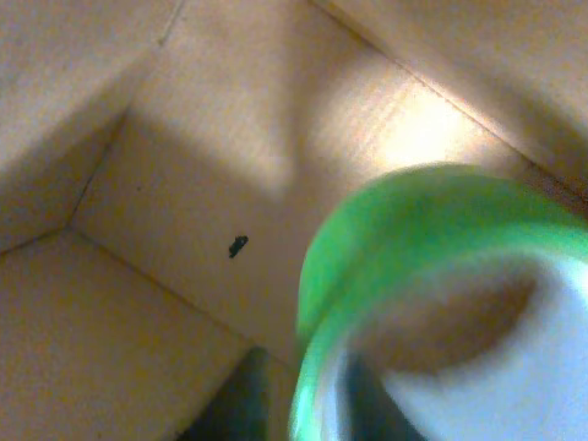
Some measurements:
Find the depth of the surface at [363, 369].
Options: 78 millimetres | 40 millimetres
78 millimetres
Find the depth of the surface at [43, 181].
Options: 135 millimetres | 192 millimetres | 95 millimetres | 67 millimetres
135 millimetres
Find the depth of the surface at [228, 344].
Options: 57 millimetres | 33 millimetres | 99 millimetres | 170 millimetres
170 millimetres
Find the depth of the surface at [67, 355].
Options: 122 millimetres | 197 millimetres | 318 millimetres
122 millimetres
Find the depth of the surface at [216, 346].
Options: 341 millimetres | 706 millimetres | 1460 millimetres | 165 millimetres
165 millimetres
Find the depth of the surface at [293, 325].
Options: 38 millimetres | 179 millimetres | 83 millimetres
179 millimetres
